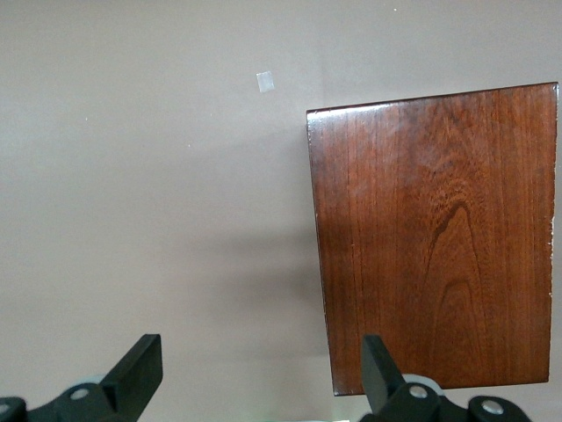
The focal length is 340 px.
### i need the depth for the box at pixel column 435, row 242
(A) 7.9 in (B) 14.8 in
B

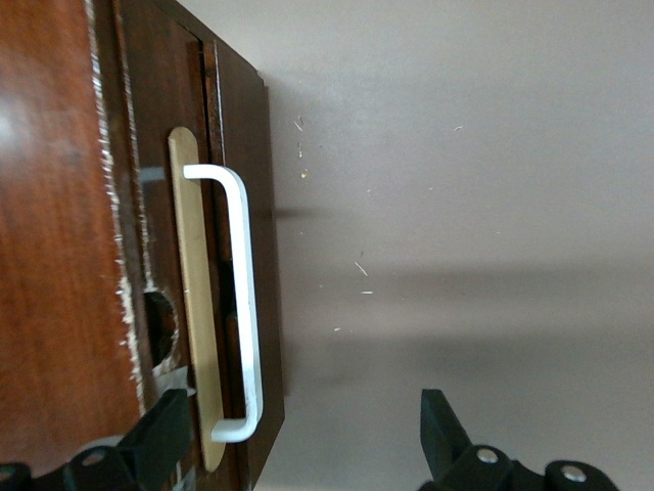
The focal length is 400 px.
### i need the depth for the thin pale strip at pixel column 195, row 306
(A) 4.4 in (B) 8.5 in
B

